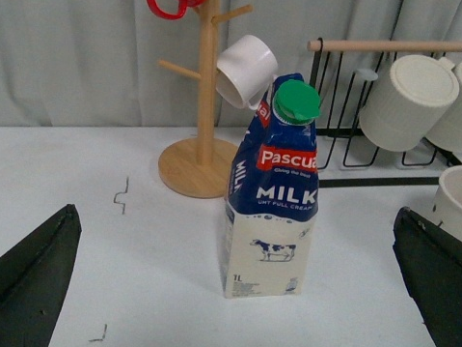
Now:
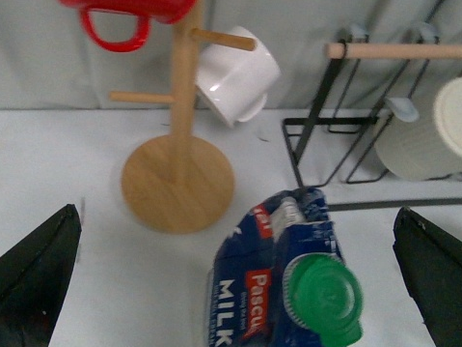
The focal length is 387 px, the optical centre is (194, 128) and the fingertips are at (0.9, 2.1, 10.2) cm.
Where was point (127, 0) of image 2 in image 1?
out of view
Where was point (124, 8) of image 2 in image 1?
out of view
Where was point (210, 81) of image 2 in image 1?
[228, 66]
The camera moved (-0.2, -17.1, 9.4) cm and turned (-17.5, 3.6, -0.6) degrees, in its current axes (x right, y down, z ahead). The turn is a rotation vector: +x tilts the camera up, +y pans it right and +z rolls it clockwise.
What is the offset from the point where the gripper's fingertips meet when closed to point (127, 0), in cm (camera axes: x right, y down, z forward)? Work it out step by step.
In image 1: out of view, so can't triangulate
Estimated depth ≈ 20.9 cm
Right of the camera = (x - centre x) × depth / focal length = (127 - 194) × 20.9 / 387 = -3.6 cm
Down from the camera = (y - centre y) × depth / focal length = (0 - 128) × 20.9 / 387 = -6.9 cm
From the fingertips = (right, down, depth) - fingertips = (-3.6, -6.9, 20.9) - (0.9, 2.1, 10.2) = (-4.5, -9.0, 10.7) cm
Would the fingertips close on that exact spot? no
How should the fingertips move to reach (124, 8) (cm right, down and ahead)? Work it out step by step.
In image 1: out of view, so can't triangulate
Estimated depth ≈ 21.7 cm
Right of the camera = (x - centre x) × depth / focal length = (124 - 194) × 21.7 / 387 = -3.9 cm
Down from the camera = (y - centre y) × depth / focal length = (8 - 128) × 21.7 / 387 = -6.7 cm
From the fingertips = (right, down, depth) - fingertips = (-3.9, -6.7, 21.7) - (0.9, 2.1, 10.2) = (-4.8, -8.8, 11.5) cm
Would the fingertips close on that exact spot? no
